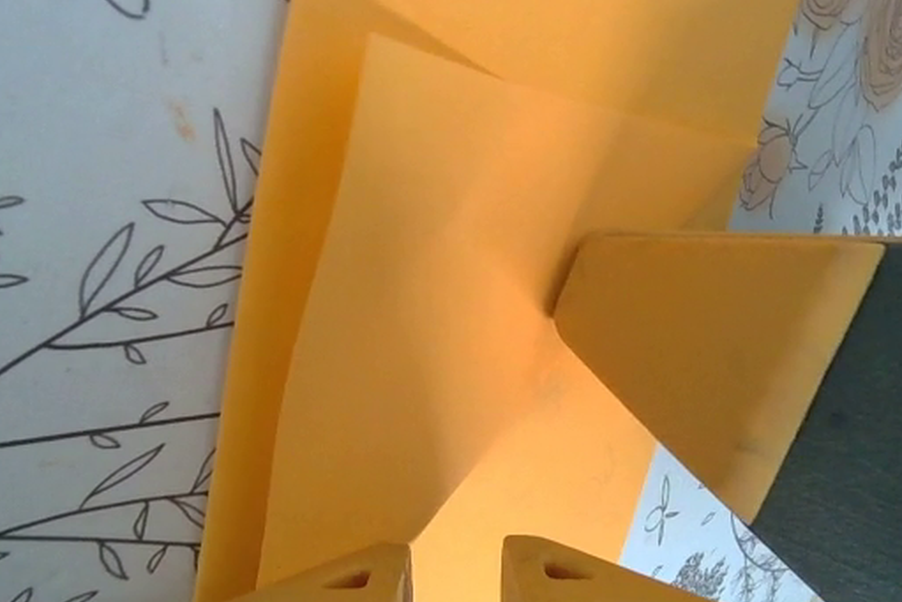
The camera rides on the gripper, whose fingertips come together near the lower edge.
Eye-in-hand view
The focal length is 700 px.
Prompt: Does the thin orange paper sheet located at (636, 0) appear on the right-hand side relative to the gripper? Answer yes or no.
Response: Yes.

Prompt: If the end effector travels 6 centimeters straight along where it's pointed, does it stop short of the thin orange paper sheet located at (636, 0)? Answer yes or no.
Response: No.

